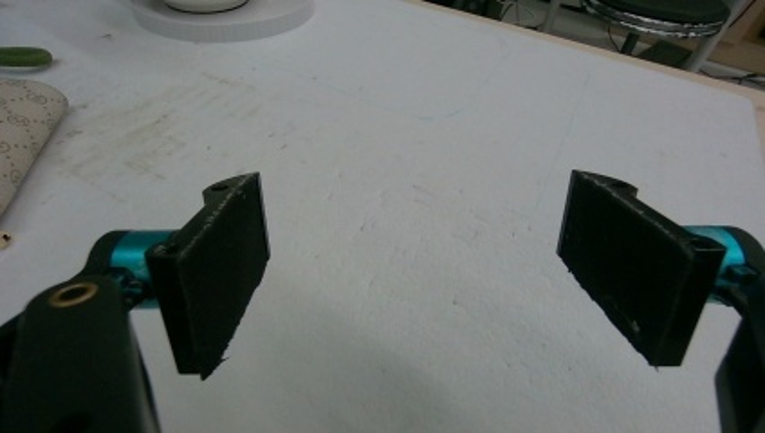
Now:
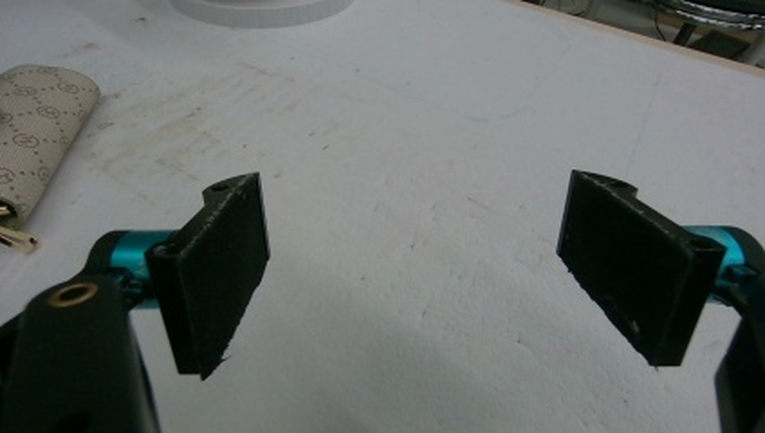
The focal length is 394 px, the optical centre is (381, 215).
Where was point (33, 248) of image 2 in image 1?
[6, 243]
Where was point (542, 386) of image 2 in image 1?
[473, 338]
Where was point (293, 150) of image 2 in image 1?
[254, 150]
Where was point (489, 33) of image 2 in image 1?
[438, 42]
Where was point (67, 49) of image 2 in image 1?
[33, 65]
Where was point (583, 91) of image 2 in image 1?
[520, 91]
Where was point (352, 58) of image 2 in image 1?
[310, 67]
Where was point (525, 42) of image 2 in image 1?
[470, 50]
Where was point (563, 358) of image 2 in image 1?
[492, 314]
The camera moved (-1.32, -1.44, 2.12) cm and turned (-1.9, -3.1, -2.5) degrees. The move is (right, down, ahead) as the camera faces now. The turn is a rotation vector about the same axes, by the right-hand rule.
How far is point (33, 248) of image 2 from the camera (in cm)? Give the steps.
Same point in image 1: (6, 243)
Lens distortion: small
Without the rotation = (6, 243) rotated by (1.9, 3.1, 2.5) degrees = (45, 214)
Disparity in y = 214 - 248 = -34 px
Pixels from centre = 214 - 215 = -1 px
Depth = (focal length * move down - pixels from centre * move ahead) / disparity = (394 * (-1.44) - (-1) * 2.12) / (-34) = (-567.36 - (-2.12)) / (-34) = -565.24 / (-34) = 16.6 cm
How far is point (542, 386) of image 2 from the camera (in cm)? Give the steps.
Same point in image 1: (473, 338)
Lens distortion: small
Without the rotation = (473, 338) rotated by (1.9, 3.1, 2.5) degrees = (490, 330)
Disparity in y = 330 - 386 = -56 px
Pixels from centre = 330 - 215 = 115 px
Depth = (focal length * move down - pixels from centre * move ahead) / disparity = (394 * (-1.44) - 115 * 2.12) / (-56) = (-567.36 - 243.8) / (-56) = -811.16 / (-56) = 14.5 cm
